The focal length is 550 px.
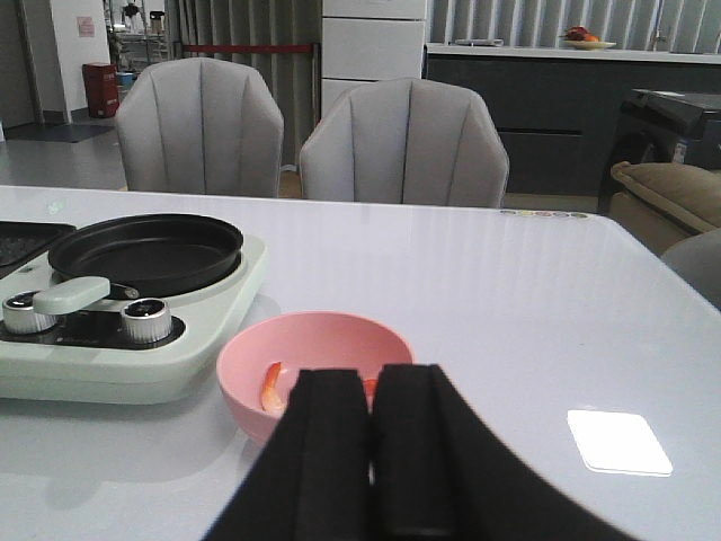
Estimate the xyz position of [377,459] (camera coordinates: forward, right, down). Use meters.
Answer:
(0.089, 0.003, 0.032)

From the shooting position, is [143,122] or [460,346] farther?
[143,122]

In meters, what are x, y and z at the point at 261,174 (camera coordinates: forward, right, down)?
(1.724, -0.297, -0.259)

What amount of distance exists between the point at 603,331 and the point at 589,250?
0.229 meters

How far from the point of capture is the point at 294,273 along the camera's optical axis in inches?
25.38

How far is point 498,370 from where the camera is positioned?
47.5cm

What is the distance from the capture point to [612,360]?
497 mm

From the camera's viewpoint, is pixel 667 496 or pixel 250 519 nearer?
pixel 250 519

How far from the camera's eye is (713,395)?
45.5cm

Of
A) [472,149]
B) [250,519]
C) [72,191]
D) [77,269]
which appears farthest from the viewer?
[472,149]

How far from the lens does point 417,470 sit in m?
0.085

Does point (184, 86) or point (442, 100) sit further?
point (184, 86)

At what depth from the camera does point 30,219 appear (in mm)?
785

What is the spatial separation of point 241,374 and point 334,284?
9.74 inches

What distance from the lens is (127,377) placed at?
14.42 inches

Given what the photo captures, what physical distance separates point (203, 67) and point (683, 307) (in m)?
1.565

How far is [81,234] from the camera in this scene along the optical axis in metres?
0.526

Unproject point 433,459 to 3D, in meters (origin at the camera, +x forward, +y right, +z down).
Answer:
(0.088, 0.012, 0.032)

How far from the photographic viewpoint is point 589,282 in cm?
65.0

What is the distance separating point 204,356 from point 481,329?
27.5cm

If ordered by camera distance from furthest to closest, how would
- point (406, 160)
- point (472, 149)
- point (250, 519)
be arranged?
point (406, 160)
point (472, 149)
point (250, 519)

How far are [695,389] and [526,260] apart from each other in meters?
0.273

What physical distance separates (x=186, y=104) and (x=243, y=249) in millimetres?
1334
